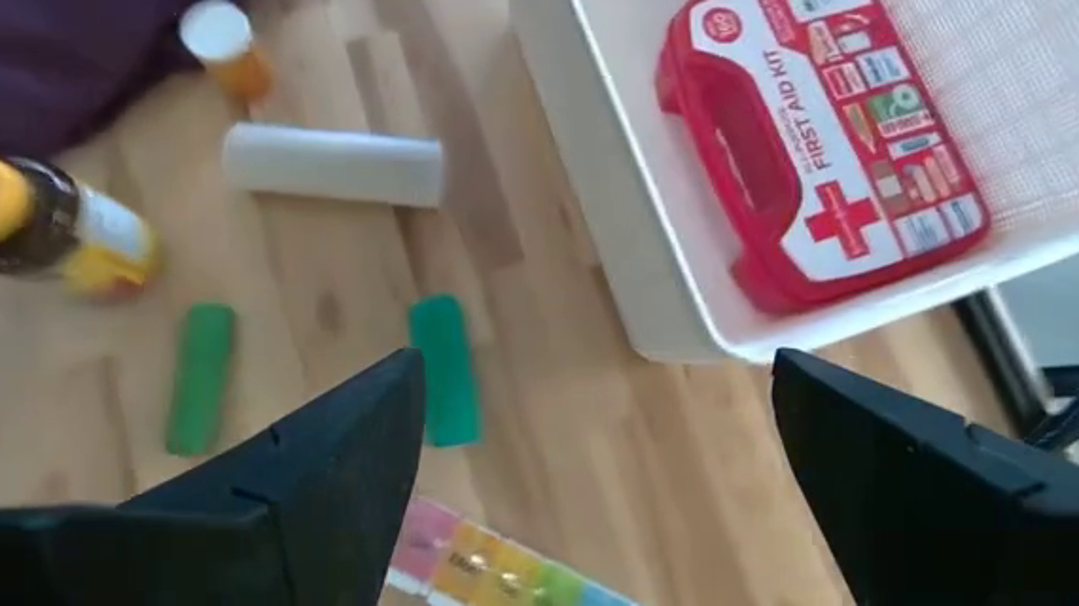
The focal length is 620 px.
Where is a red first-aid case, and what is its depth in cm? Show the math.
Location: (790, 78)
Opposite edges: (710, 176), (922, 85)
Size in pixels = √((922 − 710)² + (176 − 85)²) = 231 px
Physical size ≈ 17.2 cm
Distance from the camera = focal length × physical size ÷ size in pixels = 620 × 17.2 ÷ 231 = 46.2 cm
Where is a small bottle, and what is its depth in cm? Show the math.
Location: (29, 224)
Opposite edges: (28, 275), (56, 169)
Size in pixels = √((56 − 28)² + (275 − 169)²) = 110 px
Physical size ≈ 6.6 cm
Distance from the camera = focal length × physical size ÷ size in pixels = 620 × 6.6 ÷ 110 = 37.2 cm
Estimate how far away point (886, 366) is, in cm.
48.2
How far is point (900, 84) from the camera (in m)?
0.45
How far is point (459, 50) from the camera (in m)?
0.53
